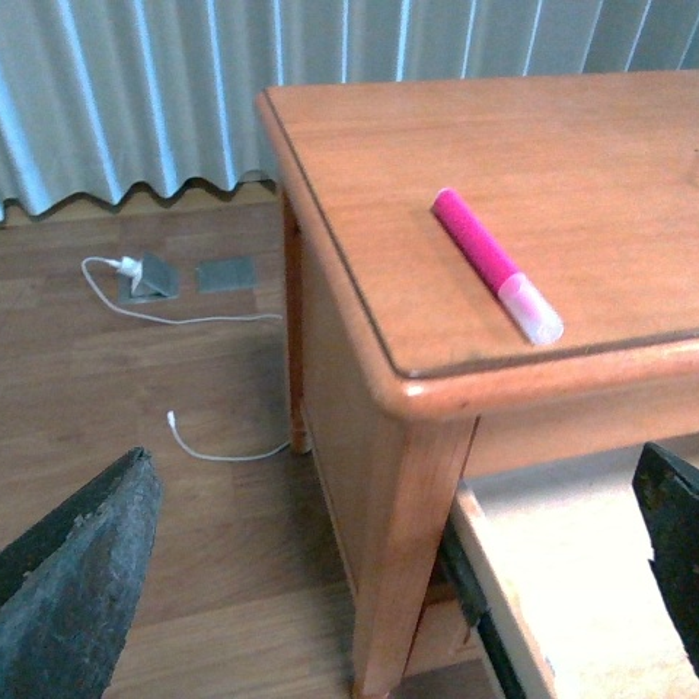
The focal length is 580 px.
If this photo were cropped to just its left half, would most of the drawer near (545, 549) survive the crop? No.
If a hook dragged the drawer near (545, 549) horizontally until it lined up with the picture's centre, would it move right or left? Left.
